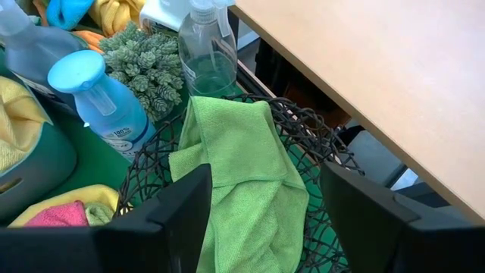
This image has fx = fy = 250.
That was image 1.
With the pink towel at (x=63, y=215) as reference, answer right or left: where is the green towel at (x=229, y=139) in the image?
right
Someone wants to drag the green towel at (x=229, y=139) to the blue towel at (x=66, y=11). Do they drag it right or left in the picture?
left
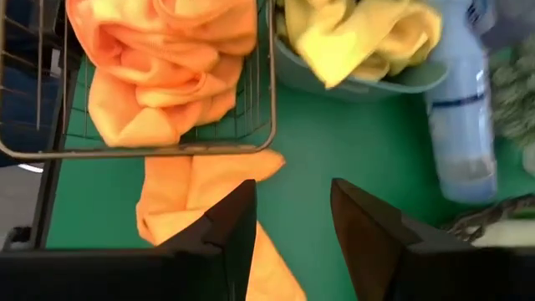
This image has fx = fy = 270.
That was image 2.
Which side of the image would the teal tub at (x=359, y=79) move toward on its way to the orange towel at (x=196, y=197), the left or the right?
left
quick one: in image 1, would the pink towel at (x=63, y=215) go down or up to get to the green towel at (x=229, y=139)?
up
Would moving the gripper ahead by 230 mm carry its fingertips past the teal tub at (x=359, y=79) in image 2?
yes
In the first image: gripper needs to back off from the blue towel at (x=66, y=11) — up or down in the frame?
down
